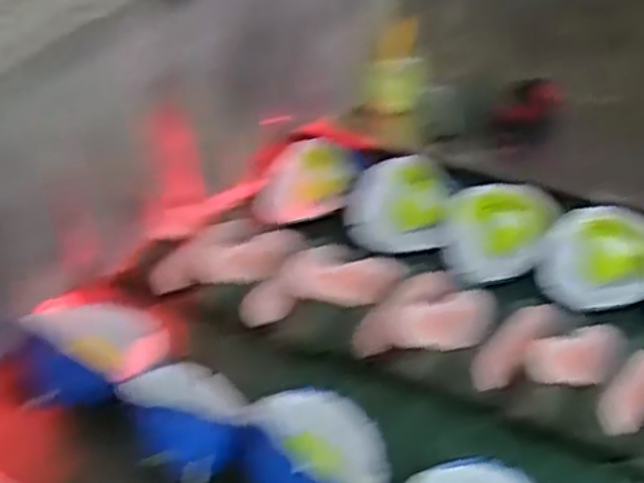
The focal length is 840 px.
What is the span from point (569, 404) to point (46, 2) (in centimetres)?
66.7

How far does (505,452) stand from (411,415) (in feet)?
0.361

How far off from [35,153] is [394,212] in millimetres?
494

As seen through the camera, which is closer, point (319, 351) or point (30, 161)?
point (30, 161)

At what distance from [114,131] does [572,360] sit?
555 millimetres

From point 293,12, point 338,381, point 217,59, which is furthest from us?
point 293,12

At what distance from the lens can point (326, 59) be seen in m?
1.410

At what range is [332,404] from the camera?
861mm

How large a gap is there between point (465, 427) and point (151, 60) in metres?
0.532

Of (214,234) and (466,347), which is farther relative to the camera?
(214,234)

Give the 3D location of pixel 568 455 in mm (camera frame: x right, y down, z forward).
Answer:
(255, 222, 850)

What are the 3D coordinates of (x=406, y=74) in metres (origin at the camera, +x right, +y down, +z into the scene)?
(0.143, -0.280, 1.425)

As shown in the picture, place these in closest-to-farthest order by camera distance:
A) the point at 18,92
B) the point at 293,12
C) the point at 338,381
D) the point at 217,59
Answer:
the point at 18,92, the point at 338,381, the point at 217,59, the point at 293,12

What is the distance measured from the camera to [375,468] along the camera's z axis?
82.3 cm

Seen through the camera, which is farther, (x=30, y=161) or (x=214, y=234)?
(x=214, y=234)

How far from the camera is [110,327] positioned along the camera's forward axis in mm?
1013

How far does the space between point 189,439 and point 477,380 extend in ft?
1.000

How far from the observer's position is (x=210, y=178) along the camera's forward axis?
1127 mm

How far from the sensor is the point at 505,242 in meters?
1.120

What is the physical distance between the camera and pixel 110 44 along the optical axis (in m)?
0.915

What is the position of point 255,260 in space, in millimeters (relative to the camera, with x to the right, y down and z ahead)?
(-87, 25, 1102)

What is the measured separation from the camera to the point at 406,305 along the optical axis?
36.65 inches

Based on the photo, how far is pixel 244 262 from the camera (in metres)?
1.096
